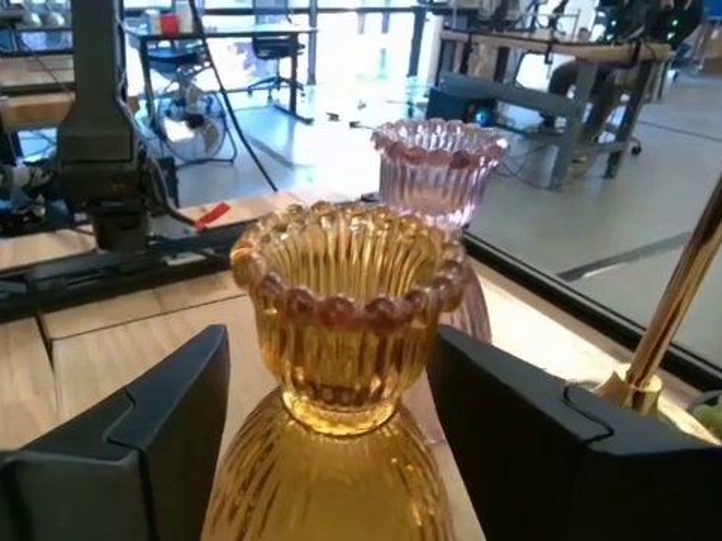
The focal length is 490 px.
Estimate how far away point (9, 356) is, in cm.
40.8
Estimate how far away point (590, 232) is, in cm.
256.4
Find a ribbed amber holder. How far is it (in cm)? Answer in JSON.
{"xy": [349, 272], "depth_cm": 11.0}
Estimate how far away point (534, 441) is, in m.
0.069
